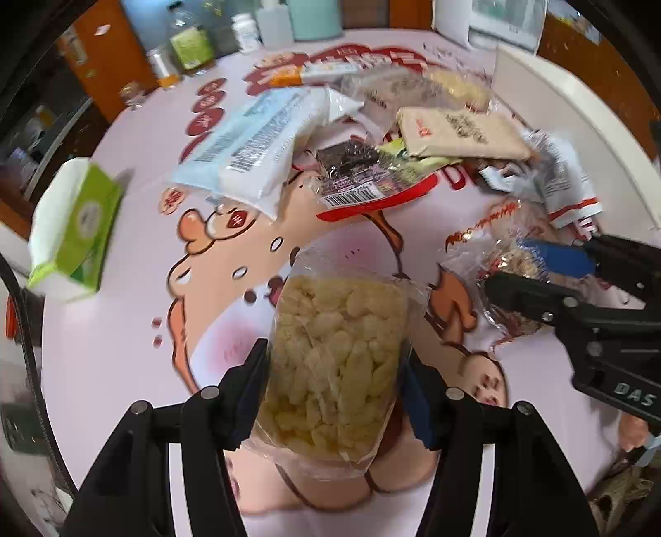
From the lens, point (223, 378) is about 8.5 cm away.
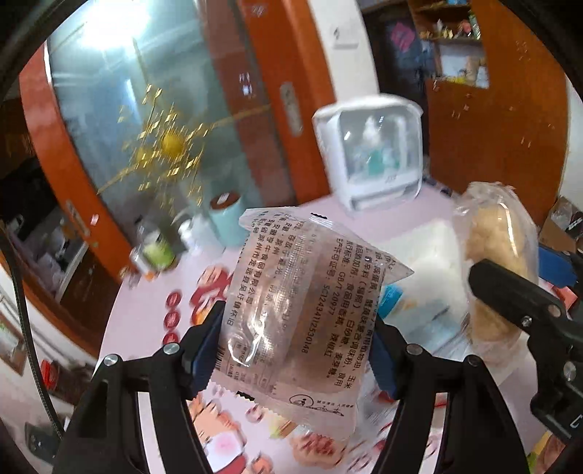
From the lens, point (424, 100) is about 191.6 cm away.
